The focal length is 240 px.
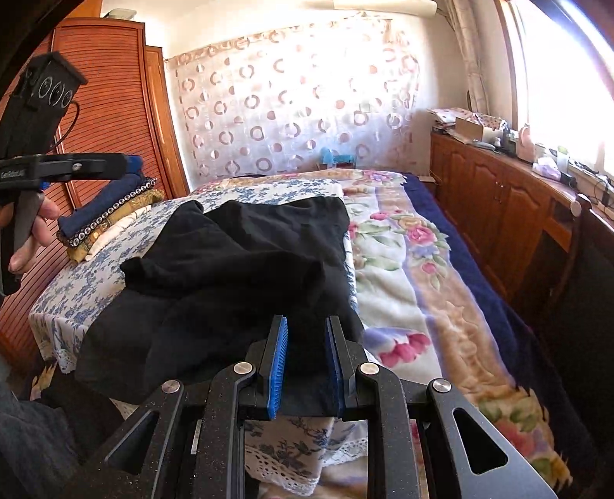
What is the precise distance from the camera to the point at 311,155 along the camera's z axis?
2.064m

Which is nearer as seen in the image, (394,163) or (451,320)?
(451,320)

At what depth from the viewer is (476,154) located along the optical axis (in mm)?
1146

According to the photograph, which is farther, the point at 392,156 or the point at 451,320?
the point at 392,156

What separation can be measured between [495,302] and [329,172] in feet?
3.940

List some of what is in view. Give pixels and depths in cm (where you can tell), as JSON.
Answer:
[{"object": "bed", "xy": [408, 293], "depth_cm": 57.2}, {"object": "black garment", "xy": [237, 270]}]

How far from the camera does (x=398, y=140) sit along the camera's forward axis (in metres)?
1.866

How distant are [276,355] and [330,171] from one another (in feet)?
4.929

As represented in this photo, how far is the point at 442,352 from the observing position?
16.20 inches

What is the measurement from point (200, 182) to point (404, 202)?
211.2 cm

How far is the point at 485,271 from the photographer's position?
45.53 inches

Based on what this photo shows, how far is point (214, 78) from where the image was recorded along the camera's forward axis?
1716 millimetres

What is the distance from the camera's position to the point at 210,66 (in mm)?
1646

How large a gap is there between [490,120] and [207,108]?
242.4cm

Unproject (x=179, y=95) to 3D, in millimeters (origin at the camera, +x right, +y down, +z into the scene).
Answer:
(-1283, -1579, 1815)

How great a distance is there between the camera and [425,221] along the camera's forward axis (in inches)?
34.48

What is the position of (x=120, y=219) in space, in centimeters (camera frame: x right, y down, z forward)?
(-45.6, -8.1, 45.7)

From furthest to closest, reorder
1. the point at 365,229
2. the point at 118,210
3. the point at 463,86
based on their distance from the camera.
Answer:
the point at 463,86 > the point at 365,229 > the point at 118,210
